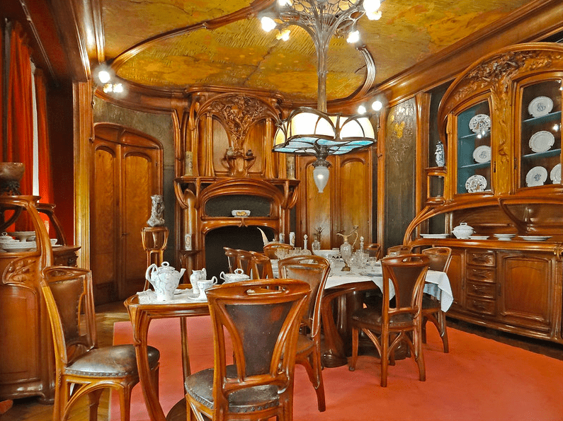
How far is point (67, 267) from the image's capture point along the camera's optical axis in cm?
221

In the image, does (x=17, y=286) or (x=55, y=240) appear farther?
(x=55, y=240)

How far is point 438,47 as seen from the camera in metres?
5.14

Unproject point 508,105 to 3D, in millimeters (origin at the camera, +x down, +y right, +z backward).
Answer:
(-1144, 2464, -4324)

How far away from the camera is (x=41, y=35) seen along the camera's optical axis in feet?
12.4

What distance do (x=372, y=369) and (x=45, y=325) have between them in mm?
2420

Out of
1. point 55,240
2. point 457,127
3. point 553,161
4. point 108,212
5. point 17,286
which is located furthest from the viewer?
point 108,212

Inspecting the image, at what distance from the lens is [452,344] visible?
3861 millimetres

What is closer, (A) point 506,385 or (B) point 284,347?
(B) point 284,347

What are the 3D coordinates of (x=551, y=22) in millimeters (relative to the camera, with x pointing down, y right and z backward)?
(-1872, 2681, -3965)

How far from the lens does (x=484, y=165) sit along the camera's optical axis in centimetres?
478

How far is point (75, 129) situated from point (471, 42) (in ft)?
16.1

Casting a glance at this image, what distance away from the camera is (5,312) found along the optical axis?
8.52ft

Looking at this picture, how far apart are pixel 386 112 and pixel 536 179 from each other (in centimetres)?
299

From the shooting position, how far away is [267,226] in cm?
709

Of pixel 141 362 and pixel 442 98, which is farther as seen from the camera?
pixel 442 98

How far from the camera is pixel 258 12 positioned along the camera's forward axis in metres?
4.23

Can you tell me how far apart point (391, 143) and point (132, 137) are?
13.9 feet

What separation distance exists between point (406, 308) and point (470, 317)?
207cm

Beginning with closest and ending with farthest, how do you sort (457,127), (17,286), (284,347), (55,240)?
(284,347), (17,286), (55,240), (457,127)

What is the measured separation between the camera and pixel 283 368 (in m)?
1.75

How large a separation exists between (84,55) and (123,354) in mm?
3407

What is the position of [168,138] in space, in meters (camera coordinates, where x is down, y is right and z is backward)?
(-1.24, -1.93, -6.82)
